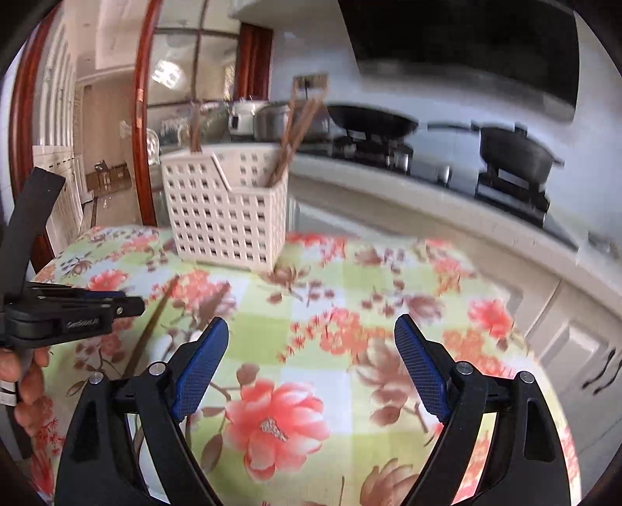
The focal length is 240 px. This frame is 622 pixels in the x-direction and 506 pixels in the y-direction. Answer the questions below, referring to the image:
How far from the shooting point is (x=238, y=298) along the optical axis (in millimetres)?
251

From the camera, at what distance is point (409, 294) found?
275 millimetres

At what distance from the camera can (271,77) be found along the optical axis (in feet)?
3.948

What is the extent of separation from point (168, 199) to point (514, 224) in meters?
0.516

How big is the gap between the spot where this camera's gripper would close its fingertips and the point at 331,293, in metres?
0.143

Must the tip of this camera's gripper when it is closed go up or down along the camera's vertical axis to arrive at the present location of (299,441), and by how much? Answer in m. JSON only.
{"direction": "down", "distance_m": 0.089}

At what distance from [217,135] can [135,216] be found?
69.50 inches

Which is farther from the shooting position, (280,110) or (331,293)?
(280,110)

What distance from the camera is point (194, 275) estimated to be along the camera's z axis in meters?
0.279

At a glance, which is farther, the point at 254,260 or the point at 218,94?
the point at 218,94

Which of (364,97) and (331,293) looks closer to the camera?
(331,293)

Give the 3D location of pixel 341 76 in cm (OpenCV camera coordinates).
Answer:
(14.2, -89.1, 93.4)

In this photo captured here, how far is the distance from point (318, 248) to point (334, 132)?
3.054 ft

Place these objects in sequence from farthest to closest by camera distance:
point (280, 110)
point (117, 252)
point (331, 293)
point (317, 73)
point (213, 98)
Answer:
1. point (213, 98)
2. point (317, 73)
3. point (280, 110)
4. point (117, 252)
5. point (331, 293)

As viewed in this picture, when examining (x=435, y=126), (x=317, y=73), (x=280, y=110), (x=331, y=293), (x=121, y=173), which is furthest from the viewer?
(x=121, y=173)

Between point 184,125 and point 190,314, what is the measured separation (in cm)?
137.4

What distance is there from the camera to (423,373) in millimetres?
79

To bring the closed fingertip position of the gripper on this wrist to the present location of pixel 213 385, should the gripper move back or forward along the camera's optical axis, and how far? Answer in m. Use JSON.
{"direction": "forward", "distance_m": 0.029}

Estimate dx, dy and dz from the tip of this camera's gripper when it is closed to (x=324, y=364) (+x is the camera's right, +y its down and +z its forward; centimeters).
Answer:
(0.9, 5.4, 6.0)

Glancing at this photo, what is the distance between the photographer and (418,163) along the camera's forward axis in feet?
2.425

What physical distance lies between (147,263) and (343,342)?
28.9cm

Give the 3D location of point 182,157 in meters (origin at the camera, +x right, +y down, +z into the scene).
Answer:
(-0.143, -0.110, 0.221)

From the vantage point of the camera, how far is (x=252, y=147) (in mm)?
284

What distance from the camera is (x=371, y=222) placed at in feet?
1.673

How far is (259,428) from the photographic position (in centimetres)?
13.4

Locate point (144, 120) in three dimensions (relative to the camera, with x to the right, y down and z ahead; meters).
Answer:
(-0.890, -0.724, 0.874)

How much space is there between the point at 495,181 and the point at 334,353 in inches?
21.84
